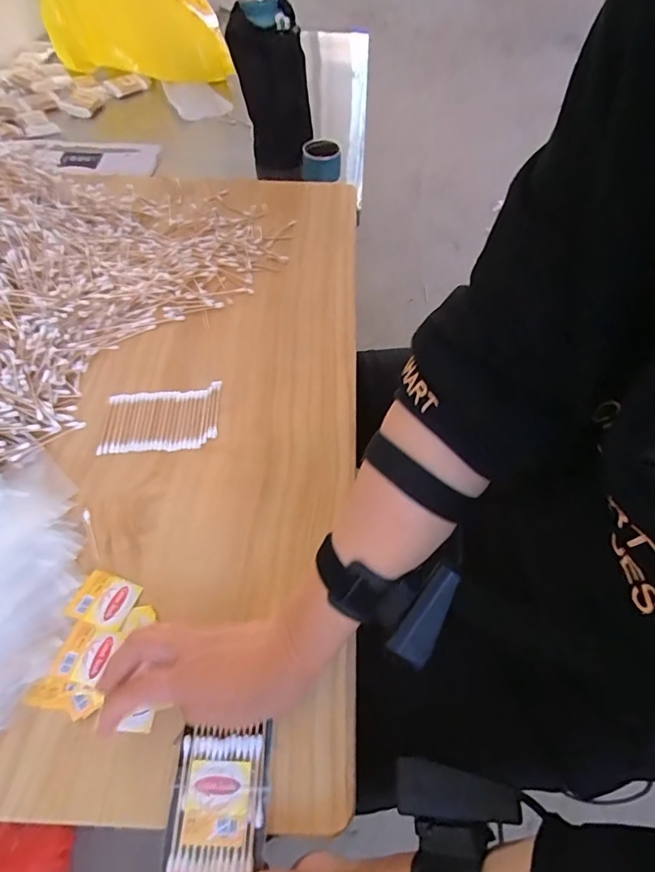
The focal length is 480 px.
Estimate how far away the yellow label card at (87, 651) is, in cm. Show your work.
Edges: (50, 672), (125, 635)
Actual size: about 6.3 cm
Apparent size = sqrt((125 - 50)^2 + (672 - 635)^2) = 84 px
Depth = focal length * actual size / apparent size = 480 * 6.3 / 84 = 36.0 cm
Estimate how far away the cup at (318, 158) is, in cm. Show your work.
Edges: (321, 139), (321, 182)
Actual size: about 7.4 cm
Apparent size = 182 - 139 = 43 px
Depth = focal length * actual size / apparent size = 480 * 7.4 / 43 = 82.6 cm
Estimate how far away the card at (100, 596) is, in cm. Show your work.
Edges: (77, 590), (130, 612)
Actual size: about 4.6 cm
Apparent size = sqrt((130 - 77)^2 + (612 - 590)^2) = 57 px
Depth = focal length * actual size / apparent size = 480 * 4.6 / 57 = 38.7 cm
